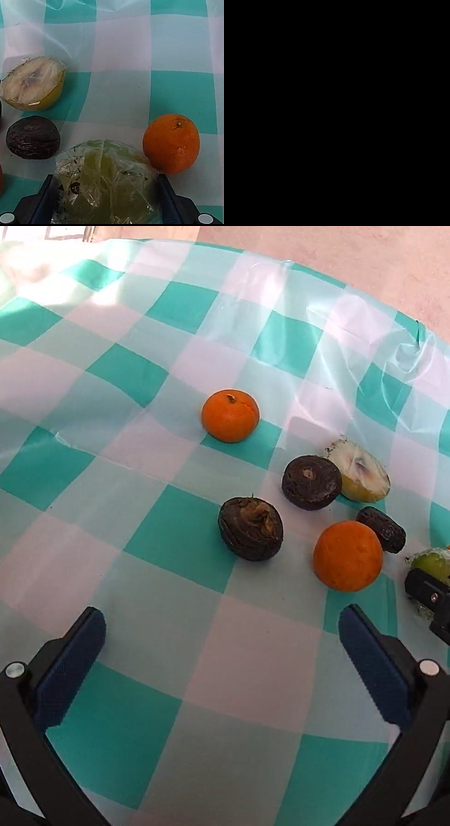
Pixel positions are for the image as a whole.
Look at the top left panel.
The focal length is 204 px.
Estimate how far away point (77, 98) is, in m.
0.182
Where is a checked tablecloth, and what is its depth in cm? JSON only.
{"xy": [204, 58], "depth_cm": 16.0}
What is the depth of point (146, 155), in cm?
12.6
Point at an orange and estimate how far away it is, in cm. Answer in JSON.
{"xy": [171, 143], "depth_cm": 11.3}
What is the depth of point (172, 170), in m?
0.119
